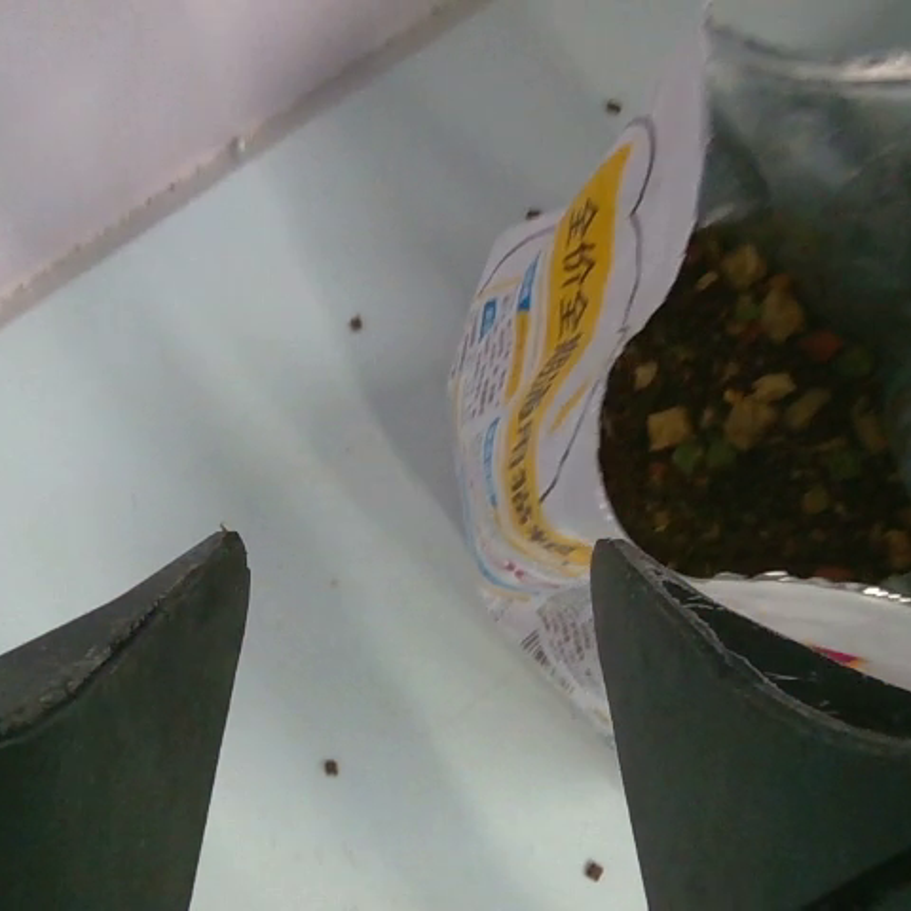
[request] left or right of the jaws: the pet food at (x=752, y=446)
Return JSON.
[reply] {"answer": "right"}
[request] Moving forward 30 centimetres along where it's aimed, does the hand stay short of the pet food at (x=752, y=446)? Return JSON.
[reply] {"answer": false}
